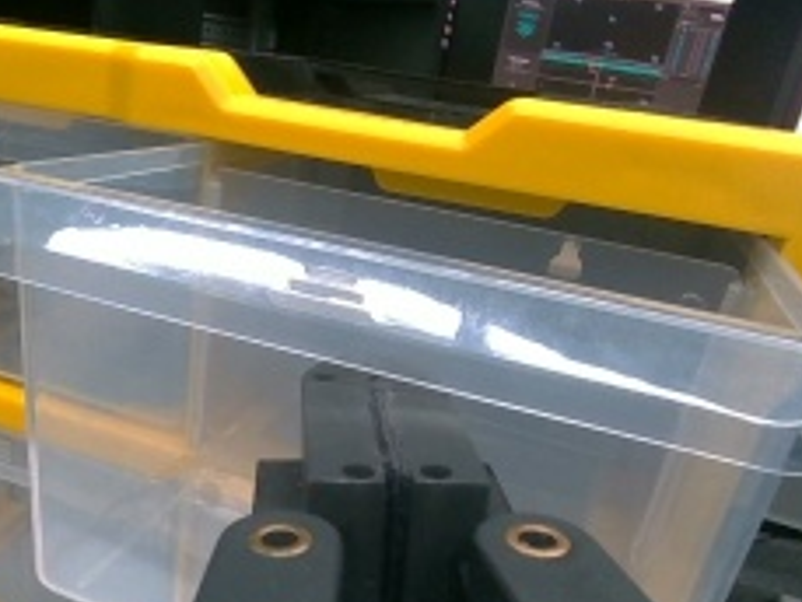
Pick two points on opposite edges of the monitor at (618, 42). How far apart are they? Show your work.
Physical size ≈ 34.0 cm
Edges: (501, 28), (716, 55)
Apparent size = √((716 − 501)² + (55 − 28)²) = 217 px
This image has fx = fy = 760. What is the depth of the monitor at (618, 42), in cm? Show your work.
Depth = focal length × physical size ÷ apparent size = 760 × 34.0 ÷ 217 = 119.1 cm
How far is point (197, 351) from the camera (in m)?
0.130
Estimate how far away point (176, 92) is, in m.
0.165
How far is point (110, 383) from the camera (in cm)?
14.4
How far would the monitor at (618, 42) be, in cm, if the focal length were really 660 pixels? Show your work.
Depth = focal length × physical size ÷ apparent size = 660 × 34.0 ÷ 217 = 103.4 cm
